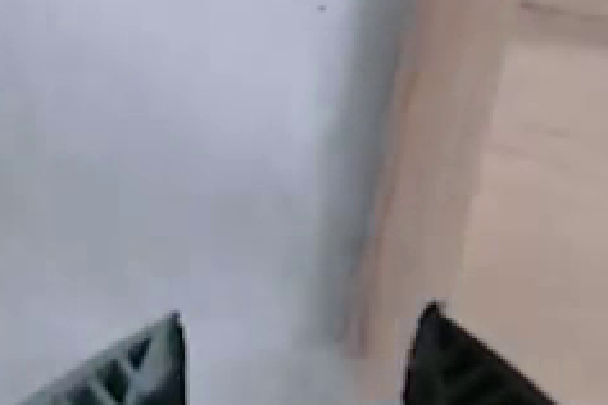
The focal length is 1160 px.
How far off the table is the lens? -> ~135 mm
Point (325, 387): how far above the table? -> ~0 mm
